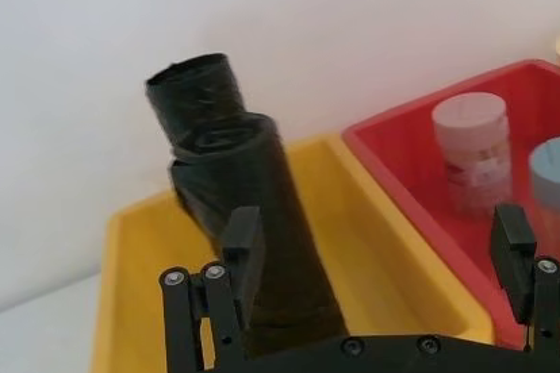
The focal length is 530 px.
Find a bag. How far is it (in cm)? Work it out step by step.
Location: (277, 258)
Opposite edges: (195, 221), (294, 187)
Size in the image = √((294 - 195)² + (221 - 187)²) = 105 px
True size ≈ 4.7 cm
Depth = focal length × true size / size in the image = 530 × 4.7 / 105 = 23.7 cm
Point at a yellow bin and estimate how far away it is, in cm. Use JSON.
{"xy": [111, 326], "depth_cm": 29.7}
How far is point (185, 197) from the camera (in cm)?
23.2
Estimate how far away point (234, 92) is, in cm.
31.4
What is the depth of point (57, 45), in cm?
36.1
